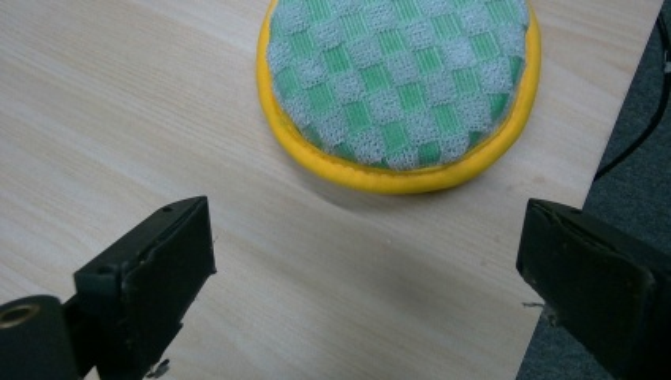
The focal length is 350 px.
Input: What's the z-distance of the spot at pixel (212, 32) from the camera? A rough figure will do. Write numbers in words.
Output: Seventeen centimetres
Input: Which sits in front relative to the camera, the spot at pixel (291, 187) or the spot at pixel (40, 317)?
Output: The spot at pixel (40, 317)
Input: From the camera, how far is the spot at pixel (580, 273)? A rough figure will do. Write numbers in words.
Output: Seven centimetres
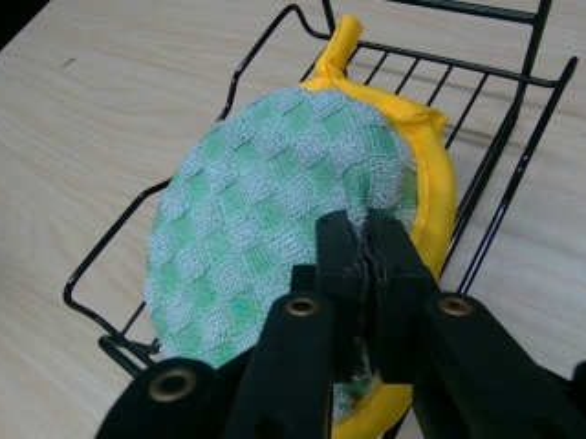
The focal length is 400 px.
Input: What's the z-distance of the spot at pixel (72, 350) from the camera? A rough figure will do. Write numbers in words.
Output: Twenty-three centimetres
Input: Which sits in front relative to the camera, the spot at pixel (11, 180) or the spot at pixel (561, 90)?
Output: The spot at pixel (561, 90)
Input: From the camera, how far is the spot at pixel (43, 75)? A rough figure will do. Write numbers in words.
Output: Thirty-eight centimetres
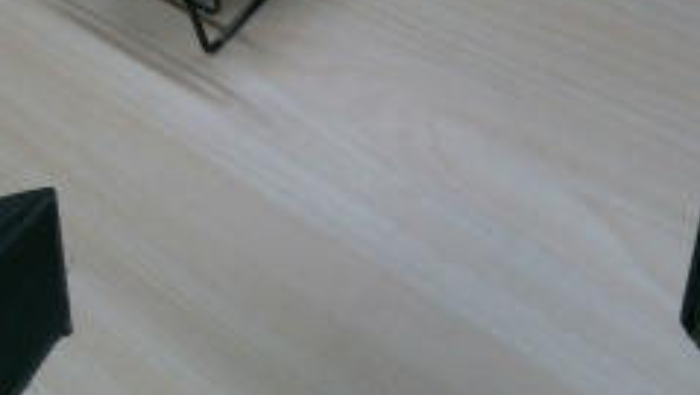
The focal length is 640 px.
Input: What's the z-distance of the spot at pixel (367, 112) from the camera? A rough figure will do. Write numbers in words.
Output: Twenty-nine centimetres
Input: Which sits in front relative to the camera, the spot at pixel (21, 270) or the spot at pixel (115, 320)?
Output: The spot at pixel (21, 270)
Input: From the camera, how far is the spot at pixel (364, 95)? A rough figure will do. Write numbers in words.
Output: Twenty-nine centimetres
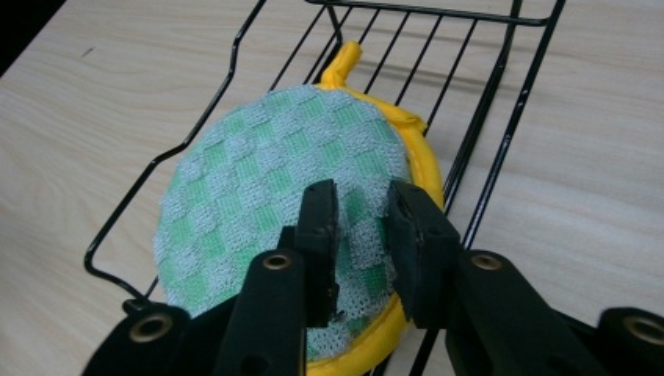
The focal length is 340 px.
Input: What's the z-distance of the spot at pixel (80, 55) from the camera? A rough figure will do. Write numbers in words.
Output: Thirty-four centimetres
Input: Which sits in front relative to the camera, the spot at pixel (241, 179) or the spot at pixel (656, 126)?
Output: The spot at pixel (241, 179)
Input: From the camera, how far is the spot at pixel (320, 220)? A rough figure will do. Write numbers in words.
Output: Eight centimetres
